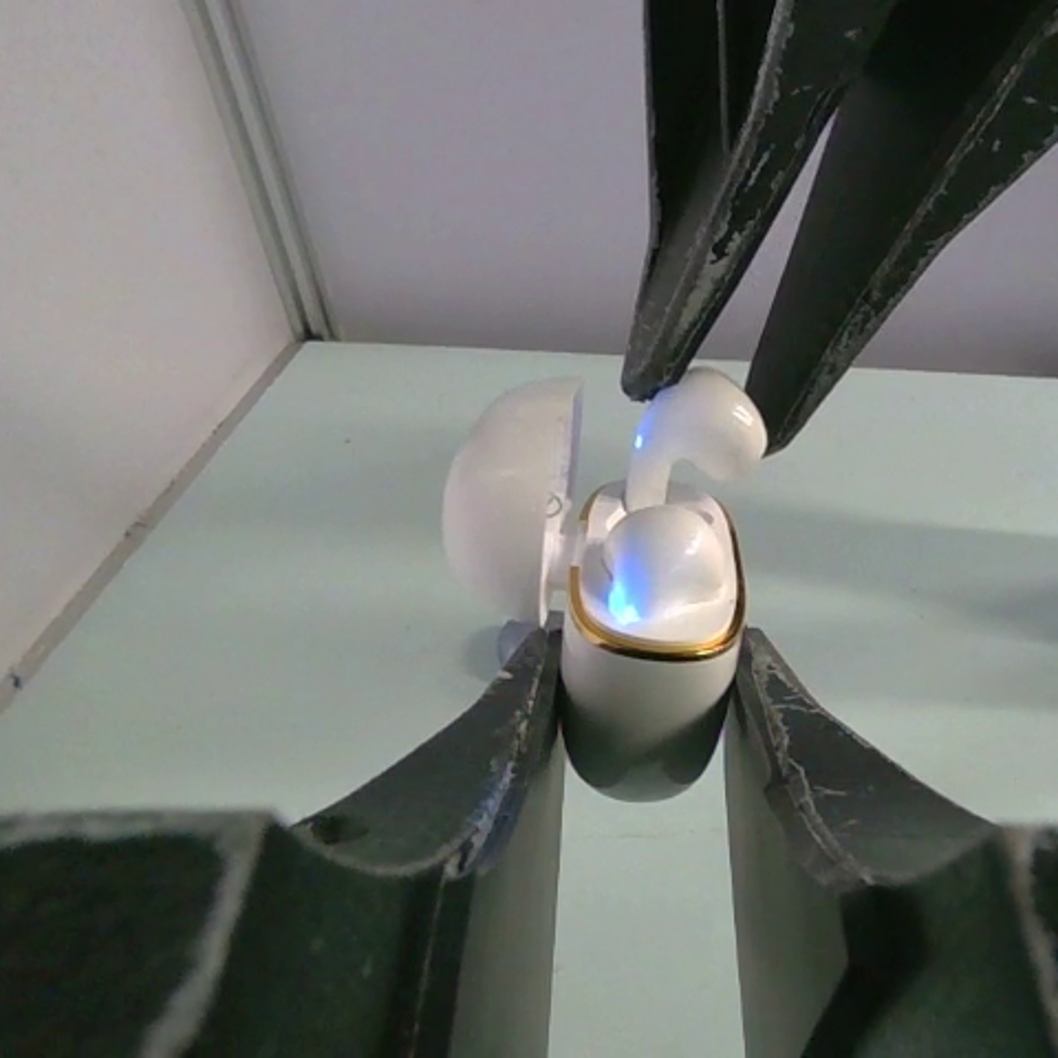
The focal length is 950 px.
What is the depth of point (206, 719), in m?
0.542
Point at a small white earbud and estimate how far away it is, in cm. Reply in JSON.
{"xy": [702, 424], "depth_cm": 13.6}
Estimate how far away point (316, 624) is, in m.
0.593
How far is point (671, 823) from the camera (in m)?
0.481
